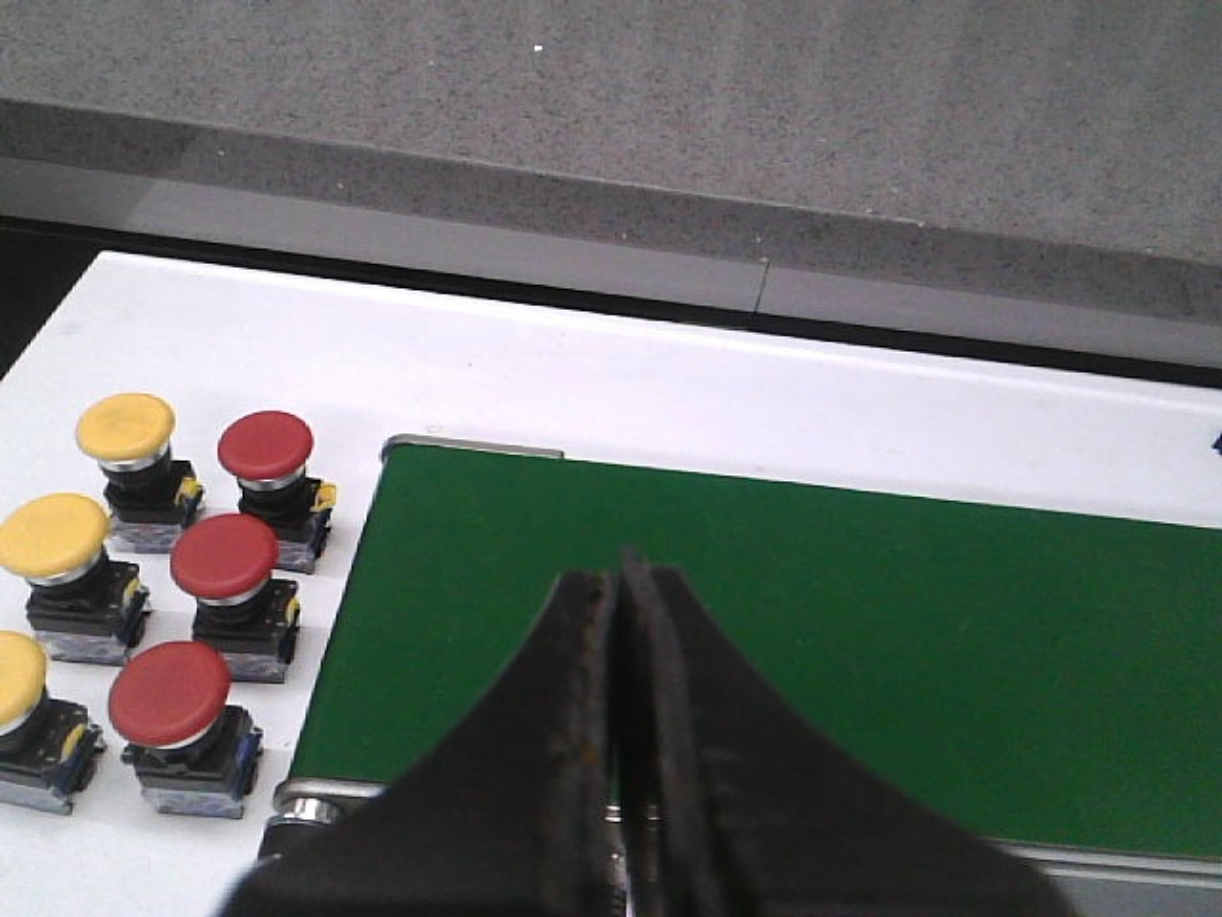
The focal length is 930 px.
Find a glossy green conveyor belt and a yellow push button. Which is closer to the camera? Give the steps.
Glossy green conveyor belt: pixel (1016, 663), depth ≈ 36.4 cm
Yellow push button: pixel (23, 660), depth ≈ 32.4 cm
Depths: 32.4 < 36.4
Closer: yellow push button
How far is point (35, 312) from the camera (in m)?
0.559
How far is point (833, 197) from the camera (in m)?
0.538
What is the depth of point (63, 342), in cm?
53.0
